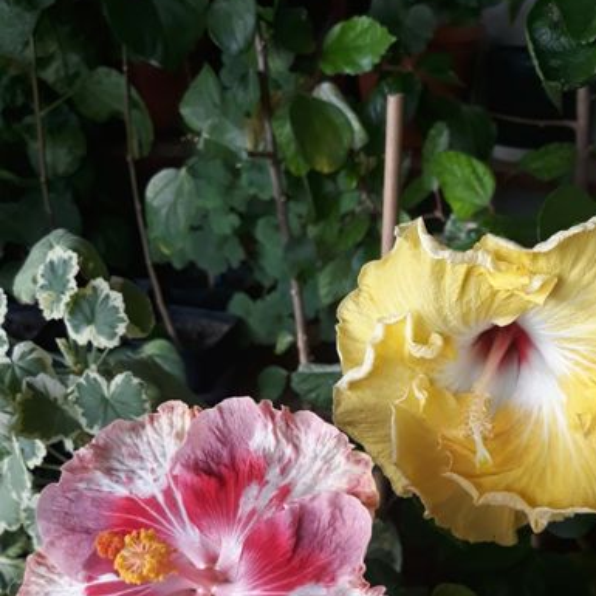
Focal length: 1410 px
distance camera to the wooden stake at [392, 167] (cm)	64
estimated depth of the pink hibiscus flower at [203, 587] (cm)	59
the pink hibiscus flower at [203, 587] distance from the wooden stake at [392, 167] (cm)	21
